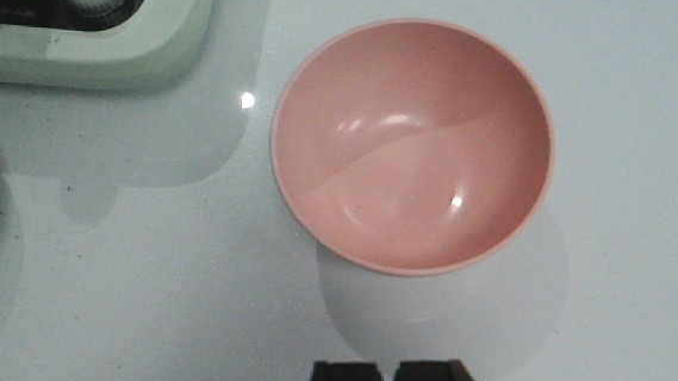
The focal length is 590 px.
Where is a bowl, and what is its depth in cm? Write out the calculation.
Location: (411, 149)
Edge pixels: (271, 148), (552, 148)
Size in the image = 552 - 271 = 281 px
Actual size ≈ 14.0 cm
Distance = focal length * actual size / size in the image = 590 * 14.0 / 281 = 29.4 cm
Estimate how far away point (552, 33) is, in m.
0.369
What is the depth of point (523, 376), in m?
0.305
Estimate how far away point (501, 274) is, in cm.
32.1
